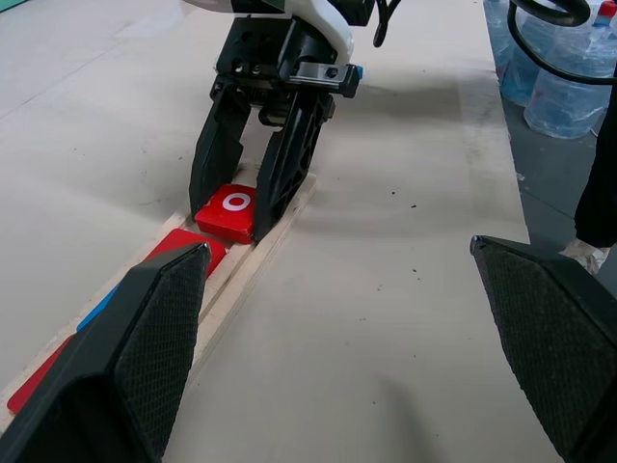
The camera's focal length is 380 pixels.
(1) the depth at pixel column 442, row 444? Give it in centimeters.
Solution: 12.2
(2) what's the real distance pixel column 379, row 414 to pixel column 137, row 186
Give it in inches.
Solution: 7.2
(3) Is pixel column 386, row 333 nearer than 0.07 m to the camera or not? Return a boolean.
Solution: false
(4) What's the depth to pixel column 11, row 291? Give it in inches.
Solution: 6.9
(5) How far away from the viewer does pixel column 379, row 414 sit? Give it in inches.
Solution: 5.1
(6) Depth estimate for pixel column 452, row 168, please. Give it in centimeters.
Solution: 23.0
